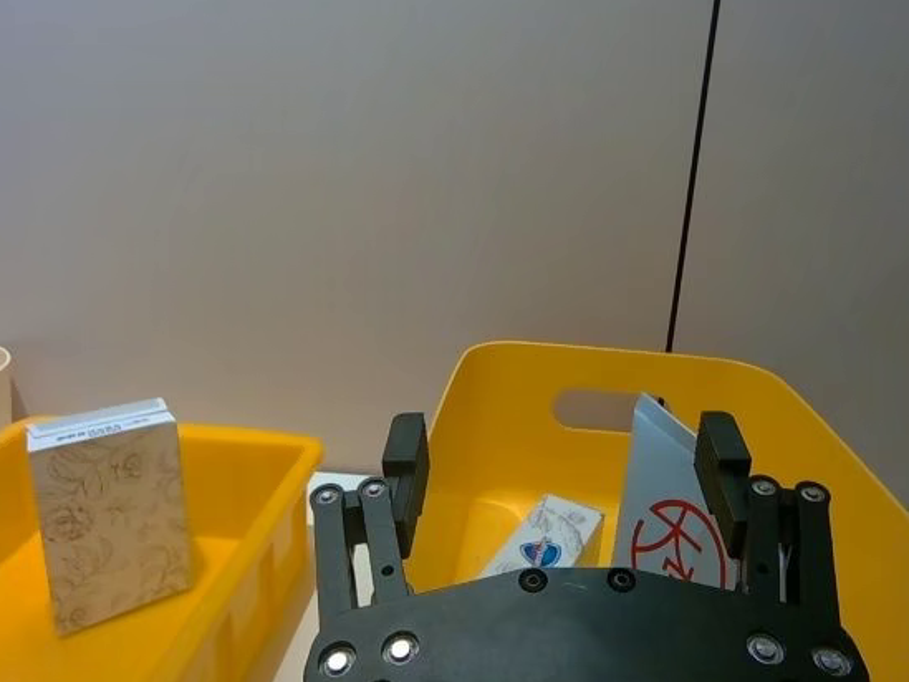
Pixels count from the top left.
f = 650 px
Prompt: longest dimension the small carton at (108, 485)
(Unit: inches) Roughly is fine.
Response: around 4 inches

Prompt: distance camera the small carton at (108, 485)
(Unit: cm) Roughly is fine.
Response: Approximately 31 centimeters.

